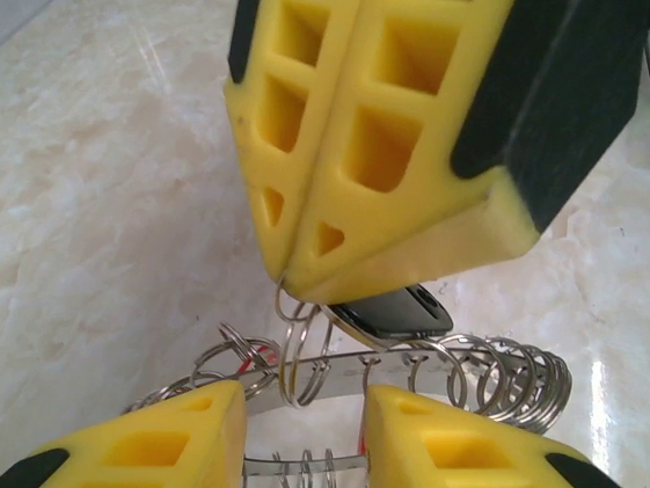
**Question:** Depth of pixel (335, 257) from the viewer?
**Answer:** Depth: 2.6 in.

**Question:** farther from camera: pixel (134, 255) or pixel (540, 323)?
**Answer:** I think pixel (134, 255).

**Question:** What's the depth of pixel (100, 464) in this frame?
**Answer:** 2.4 in, roughly.

**Question:** Calculate the distance from pixel (582, 408) to pixel (540, 323).
**Answer:** About 2.0 in apart.

**Question:** Distance from camera to pixel (582, 408): does it exceed 20 in?
**Answer:** No

